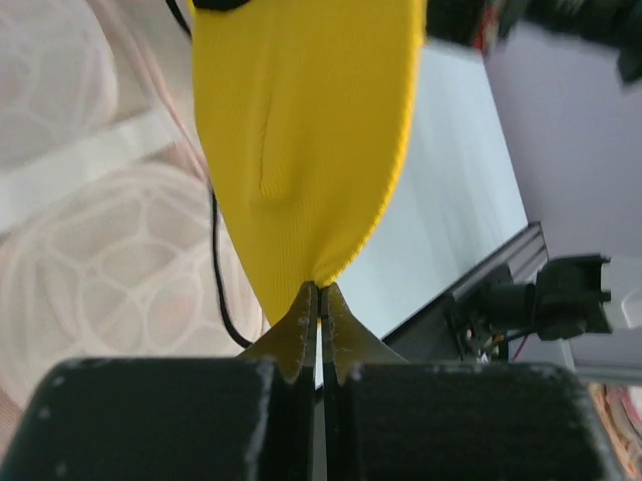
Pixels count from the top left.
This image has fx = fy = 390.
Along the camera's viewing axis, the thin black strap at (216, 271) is 26.4 centimetres out.
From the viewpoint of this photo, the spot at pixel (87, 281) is 21.3 centimetres away.
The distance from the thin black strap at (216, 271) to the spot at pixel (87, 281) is 7.6 centimetres.
